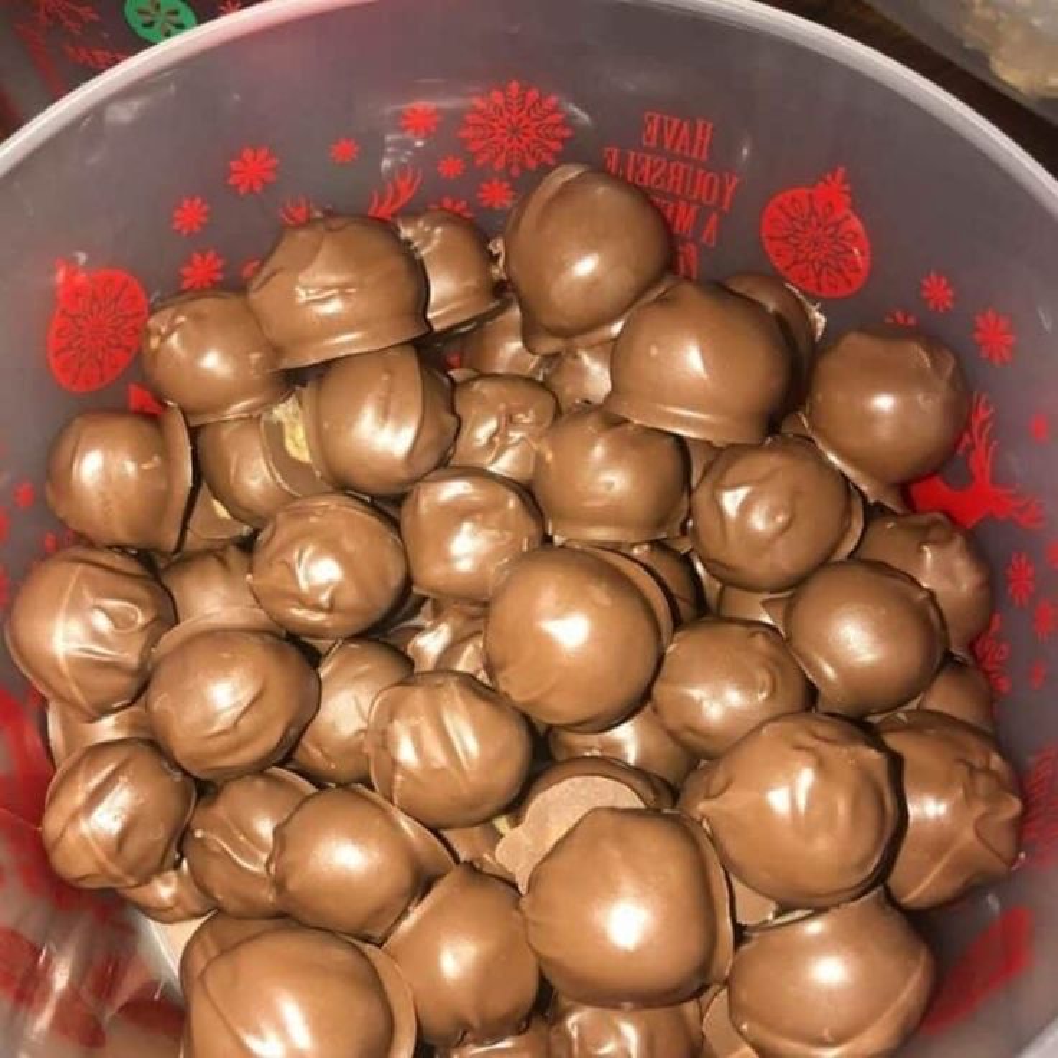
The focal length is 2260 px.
- How much jaw opening does the chocolate truffle near column 798, row 808 require?
A: 2 cm
B: 3 cm
- B
